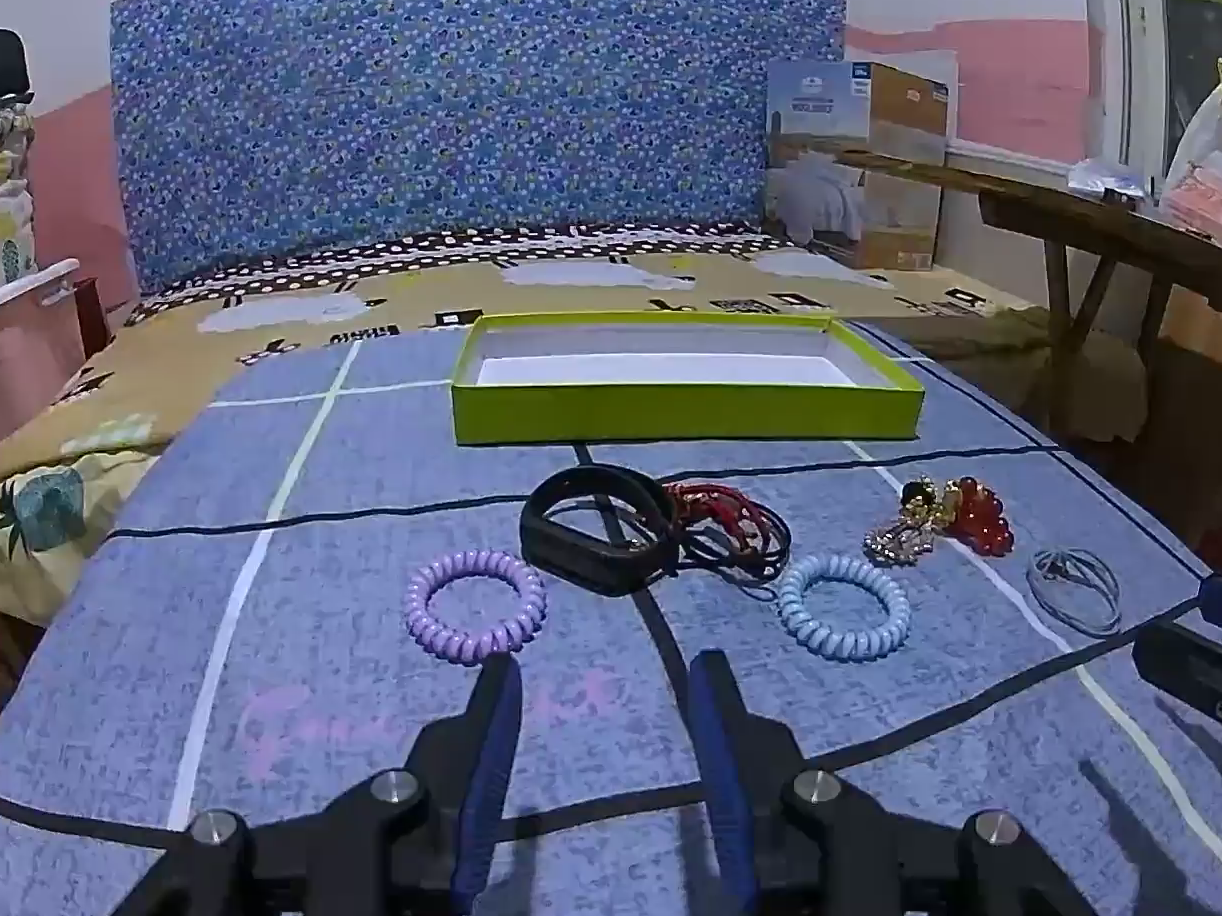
Please say whether the cardboard box at (873, 222) appears left or right of the patterned blue headboard at (362, 91) in the photo.
Answer:
right
Is the black wristband narrow enough to fit between fingers that open to 11 centimeters? True or false?
Answer:
true
Taking the patterned blue headboard at (362, 91) as the fixed target, in which direction, right or left, must the black wristband travel within the frame?
Answer:
left
Looking from the black wristband in the image, is the lime-green box at (718, 366) up or down?
Answer:
up
The purple coil doesn't move, so does the lime-green box at (718, 366) have to travel farther from the camera or closer to the camera to get to it?
Answer:
closer
Relative position in the image: is the purple coil right or left of the cardboard box at (873, 222)?
Answer:
left
Tell me whether the lime-green box at (718, 366) has to head closer to the camera or farther from the camera to reach the black wristband.
Answer:
closer
In this image, would the lime-green box at (718, 366) be right or left of the patterned blue headboard at (362, 91)?
Answer:
right
